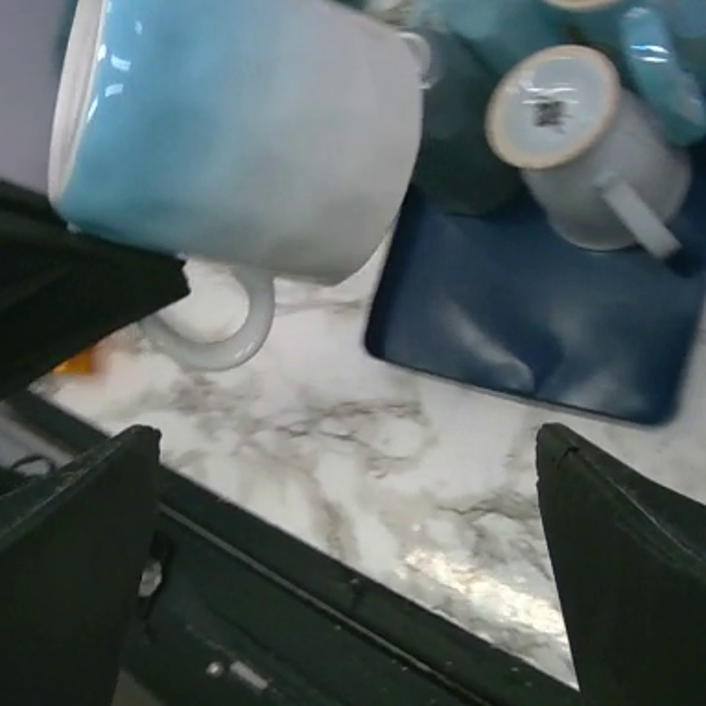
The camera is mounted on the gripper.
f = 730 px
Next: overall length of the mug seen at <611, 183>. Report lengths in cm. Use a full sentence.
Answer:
Judging from the image, the mug seen at <611, 183> is about 12.6 centimetres long.
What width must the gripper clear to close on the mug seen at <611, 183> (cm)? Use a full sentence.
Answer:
The width across the mug seen at <611, 183> works out to 7.0 centimetres.
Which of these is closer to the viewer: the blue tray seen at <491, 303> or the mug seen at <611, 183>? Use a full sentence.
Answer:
The nearer to the camera, of the blue tray seen at <491, 303> and the mug seen at <611, 183>, is the mug.
